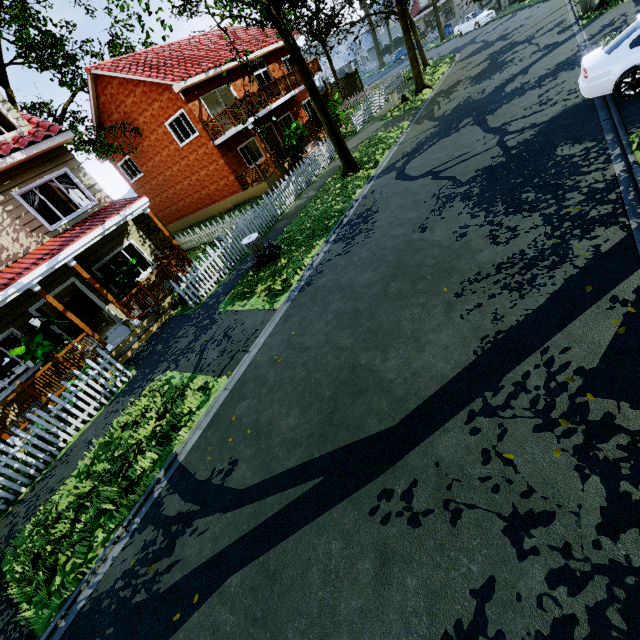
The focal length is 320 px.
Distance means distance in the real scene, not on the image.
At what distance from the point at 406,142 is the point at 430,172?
16.7 feet

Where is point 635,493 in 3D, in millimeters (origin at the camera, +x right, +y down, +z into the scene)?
(2734, 1504, 2773)

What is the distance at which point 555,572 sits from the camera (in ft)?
8.70

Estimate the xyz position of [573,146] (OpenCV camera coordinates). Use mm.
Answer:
(5852, -4005, 7387)

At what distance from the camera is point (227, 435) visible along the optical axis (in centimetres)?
578

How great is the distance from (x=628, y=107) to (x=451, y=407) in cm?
887

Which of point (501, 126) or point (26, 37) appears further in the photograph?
point (26, 37)

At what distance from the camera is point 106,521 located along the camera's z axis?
561 centimetres

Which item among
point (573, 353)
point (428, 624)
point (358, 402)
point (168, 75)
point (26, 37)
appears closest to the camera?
point (428, 624)

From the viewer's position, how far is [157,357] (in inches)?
376

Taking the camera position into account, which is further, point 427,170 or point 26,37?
point 26,37

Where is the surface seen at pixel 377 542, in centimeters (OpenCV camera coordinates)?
(61, 238, 342)

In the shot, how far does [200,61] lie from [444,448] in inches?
929

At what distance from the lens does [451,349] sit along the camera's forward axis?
481 centimetres

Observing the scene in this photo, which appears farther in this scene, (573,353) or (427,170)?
(427,170)

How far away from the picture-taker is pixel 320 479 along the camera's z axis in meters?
4.26

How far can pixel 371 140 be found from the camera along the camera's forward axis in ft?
56.2

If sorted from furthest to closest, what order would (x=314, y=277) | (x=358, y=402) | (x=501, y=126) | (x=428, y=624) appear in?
(x=501, y=126) → (x=314, y=277) → (x=358, y=402) → (x=428, y=624)

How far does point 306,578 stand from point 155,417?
522 centimetres

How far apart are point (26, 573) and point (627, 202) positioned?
11.9 m

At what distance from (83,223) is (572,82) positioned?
55.5 feet

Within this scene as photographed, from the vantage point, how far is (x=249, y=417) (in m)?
5.85

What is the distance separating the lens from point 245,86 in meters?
20.5
